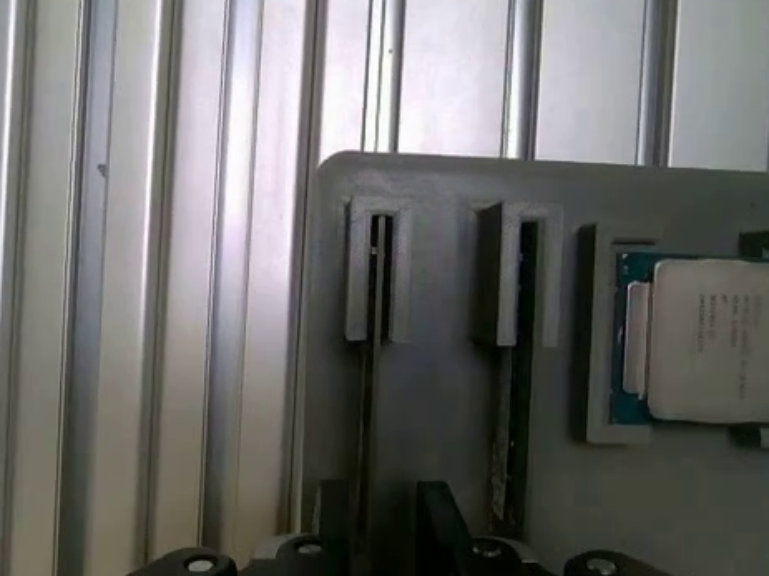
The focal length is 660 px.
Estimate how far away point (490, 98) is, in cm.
18.6
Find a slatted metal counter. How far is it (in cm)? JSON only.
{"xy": [137, 228], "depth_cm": 18.3}
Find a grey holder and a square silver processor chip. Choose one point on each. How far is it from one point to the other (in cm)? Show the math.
Grey holder: at (444, 392), depth ≈ 17.8 cm
Square silver processor chip: at (713, 336), depth ≈ 16.7 cm
Gap across the image ≈ 7.0 cm
Depth gap = 17.8 − 16.7 = 1.1 cm
Straight-line distance = √(gap across the image² + depth gap²) = √(7.0² + 1.1²) = 7.1 cm
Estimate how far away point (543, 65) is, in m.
0.187
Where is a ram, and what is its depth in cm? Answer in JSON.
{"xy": [379, 294], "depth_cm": 15.3}
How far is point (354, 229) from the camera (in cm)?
15.6
